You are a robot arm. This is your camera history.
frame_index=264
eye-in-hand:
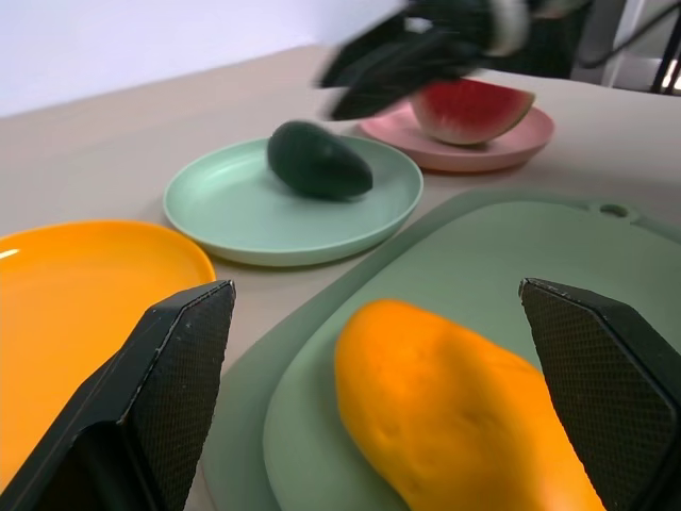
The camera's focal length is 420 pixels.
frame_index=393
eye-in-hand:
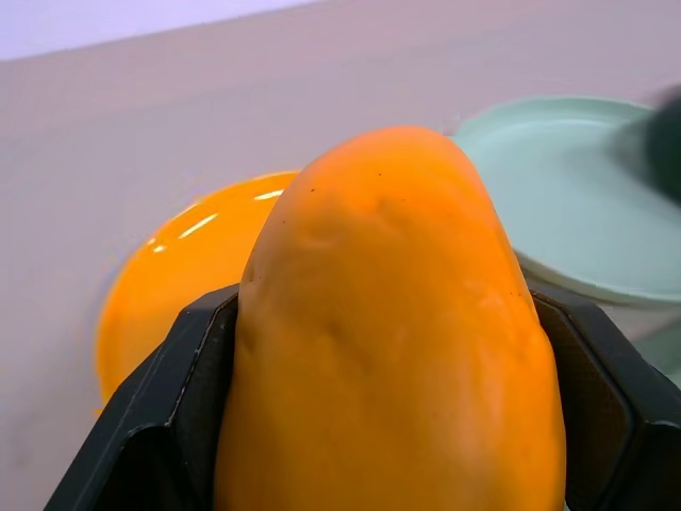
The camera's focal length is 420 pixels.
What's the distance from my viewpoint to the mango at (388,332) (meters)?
0.062 m
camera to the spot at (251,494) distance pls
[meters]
0.063 m
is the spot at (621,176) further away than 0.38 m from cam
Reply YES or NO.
NO
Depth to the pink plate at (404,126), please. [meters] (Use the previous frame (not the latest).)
0.431 m
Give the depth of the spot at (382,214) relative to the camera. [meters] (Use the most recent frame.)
0.071 m
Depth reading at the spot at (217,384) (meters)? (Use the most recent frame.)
0.070 m
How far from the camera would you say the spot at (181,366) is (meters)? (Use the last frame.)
0.064 m
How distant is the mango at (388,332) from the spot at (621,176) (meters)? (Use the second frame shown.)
0.282 m
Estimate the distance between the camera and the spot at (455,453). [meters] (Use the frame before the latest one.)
0.109 m
